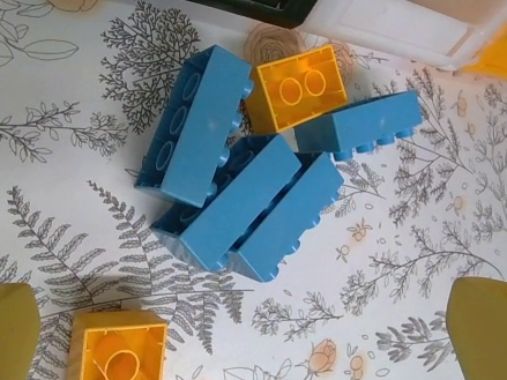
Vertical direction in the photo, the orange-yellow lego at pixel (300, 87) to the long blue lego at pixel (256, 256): down.
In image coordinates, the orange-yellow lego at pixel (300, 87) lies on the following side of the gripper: right.
